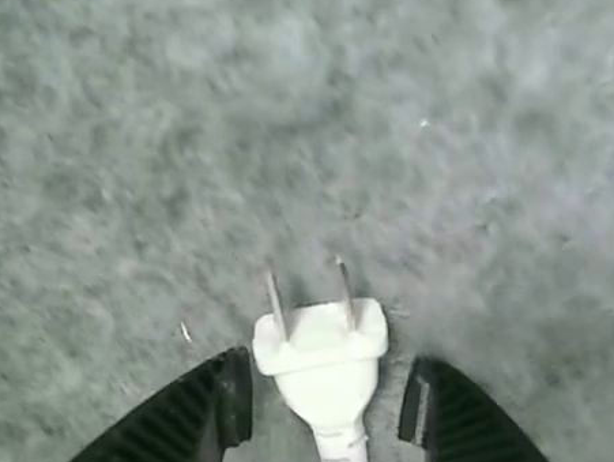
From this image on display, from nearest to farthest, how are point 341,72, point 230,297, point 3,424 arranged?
1. point 341,72
2. point 230,297
3. point 3,424

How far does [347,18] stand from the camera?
10.8 centimetres

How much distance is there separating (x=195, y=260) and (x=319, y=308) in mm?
28

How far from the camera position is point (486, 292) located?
4.74 inches

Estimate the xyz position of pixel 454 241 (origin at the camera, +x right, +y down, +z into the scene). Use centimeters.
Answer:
(2.8, 0.2, 11.8)

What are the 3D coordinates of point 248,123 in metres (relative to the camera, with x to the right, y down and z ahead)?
(-0.011, -0.021, 0.118)

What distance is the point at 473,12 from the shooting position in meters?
0.104

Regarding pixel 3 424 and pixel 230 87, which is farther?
pixel 3 424

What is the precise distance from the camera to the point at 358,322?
12.3 centimetres

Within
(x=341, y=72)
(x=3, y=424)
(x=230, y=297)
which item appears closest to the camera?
(x=341, y=72)

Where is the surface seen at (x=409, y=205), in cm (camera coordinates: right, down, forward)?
(1.9, -0.5, 11.7)

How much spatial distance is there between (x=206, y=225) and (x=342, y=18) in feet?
0.159

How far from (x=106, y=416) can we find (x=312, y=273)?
2.64 inches

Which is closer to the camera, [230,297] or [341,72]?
[341,72]

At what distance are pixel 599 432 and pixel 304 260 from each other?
0.070 metres

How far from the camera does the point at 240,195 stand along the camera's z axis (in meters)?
0.123

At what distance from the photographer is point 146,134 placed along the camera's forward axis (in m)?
0.122

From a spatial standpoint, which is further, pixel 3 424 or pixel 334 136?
pixel 3 424

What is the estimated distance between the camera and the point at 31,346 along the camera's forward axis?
0.481 feet

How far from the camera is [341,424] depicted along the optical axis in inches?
5.04

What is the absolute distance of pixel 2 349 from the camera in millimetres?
148

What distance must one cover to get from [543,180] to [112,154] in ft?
0.274

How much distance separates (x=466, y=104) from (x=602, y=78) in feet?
0.071
